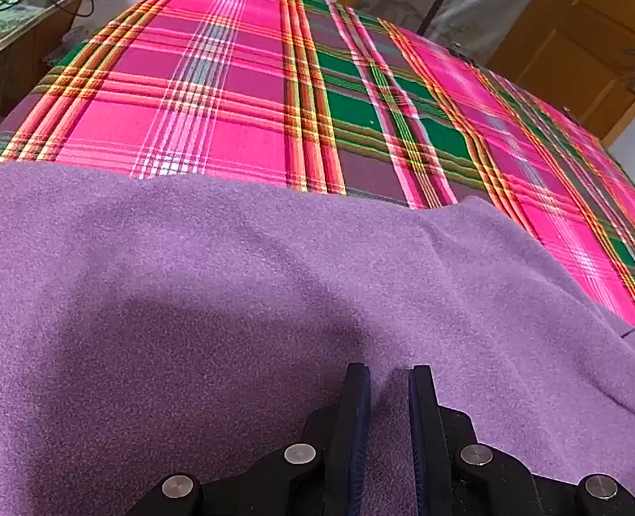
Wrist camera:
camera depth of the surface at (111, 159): 159 mm.
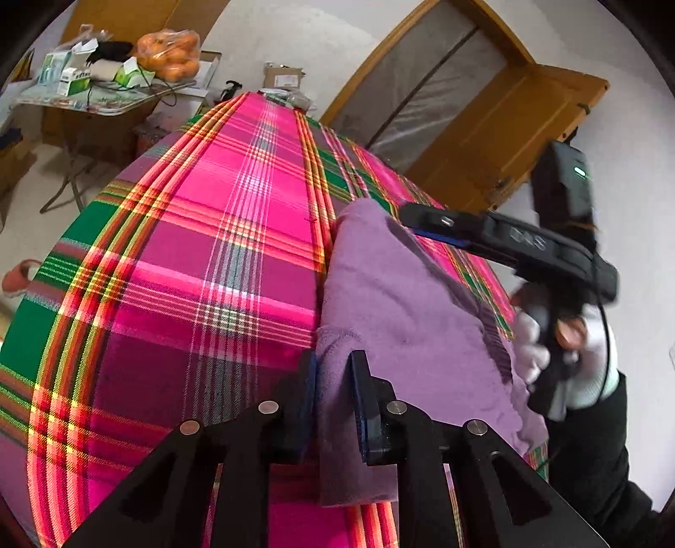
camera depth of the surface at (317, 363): 126 mm.
